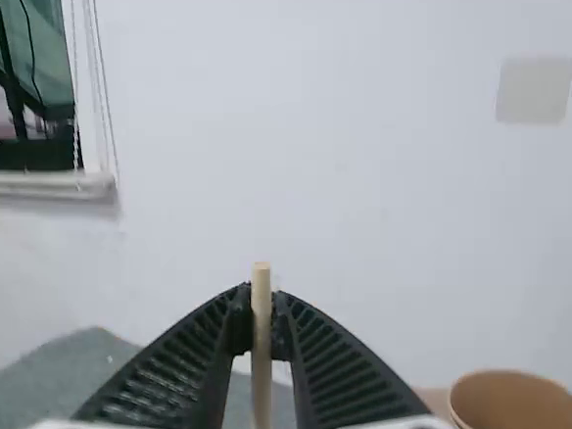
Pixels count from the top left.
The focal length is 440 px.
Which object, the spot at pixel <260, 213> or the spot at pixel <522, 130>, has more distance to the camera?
The spot at pixel <260, 213>
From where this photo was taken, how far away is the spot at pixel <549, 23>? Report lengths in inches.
15.8 inches
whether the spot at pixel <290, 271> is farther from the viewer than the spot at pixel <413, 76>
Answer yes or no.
Yes
